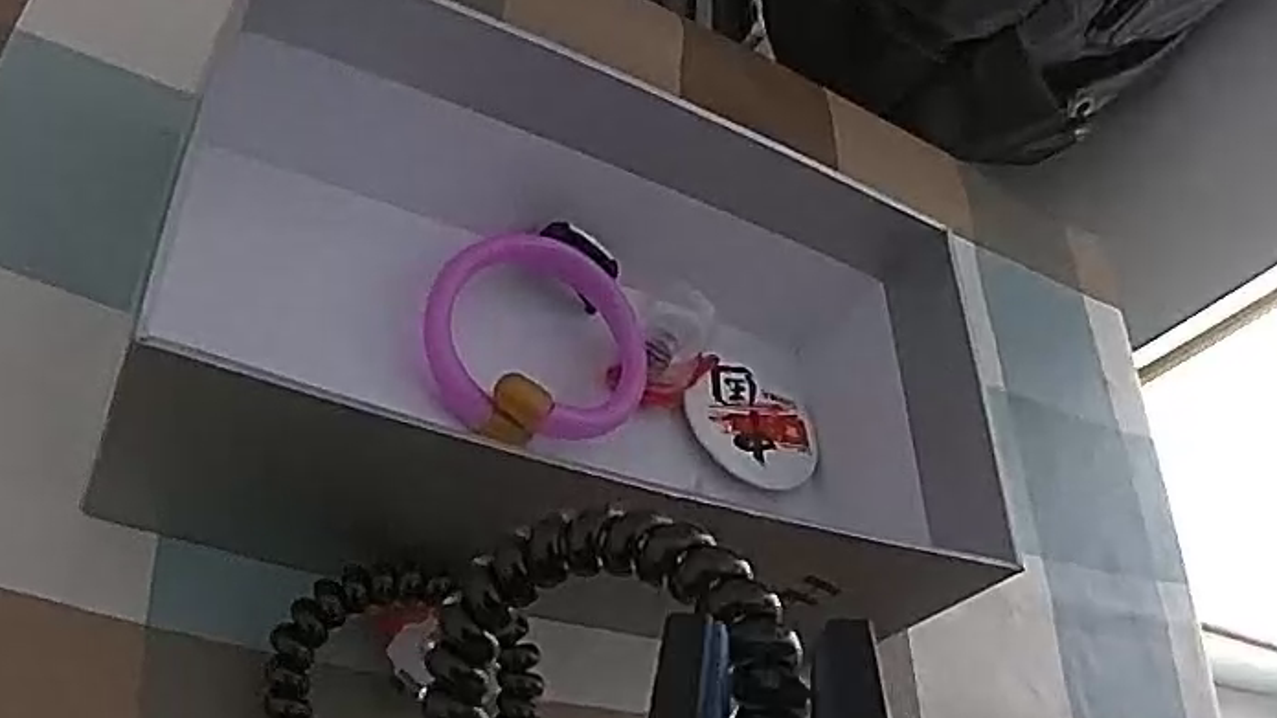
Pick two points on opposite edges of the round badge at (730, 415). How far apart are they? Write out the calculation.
Actual span ≈ 4.0 cm
Endpoints: (686, 382), (811, 476)
Apparent span = √((811 - 686)² + (476 - 382)²) = 156 px
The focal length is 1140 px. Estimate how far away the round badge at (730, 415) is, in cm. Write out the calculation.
Depth = focal length × actual span / apparent span = 1140 × 4.0 / 156 = 29.2 cm
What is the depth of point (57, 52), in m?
0.211
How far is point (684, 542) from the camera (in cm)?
14.0
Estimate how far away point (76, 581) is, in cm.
17.0
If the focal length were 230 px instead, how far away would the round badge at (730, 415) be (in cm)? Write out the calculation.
Depth = focal length × actual span / apparent span = 230 × 4.0 / 156 = 5.9 cm
